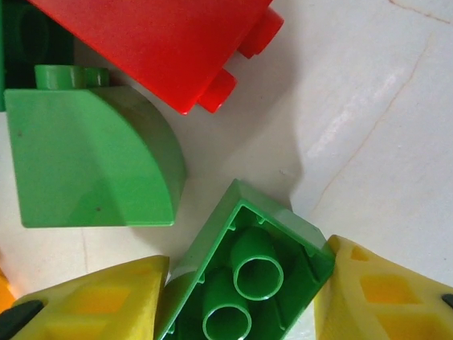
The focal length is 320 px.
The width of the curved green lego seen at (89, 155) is 0.040 m.
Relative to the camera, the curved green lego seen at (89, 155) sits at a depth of 0.062 m.
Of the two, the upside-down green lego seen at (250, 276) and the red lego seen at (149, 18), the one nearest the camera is the red lego.
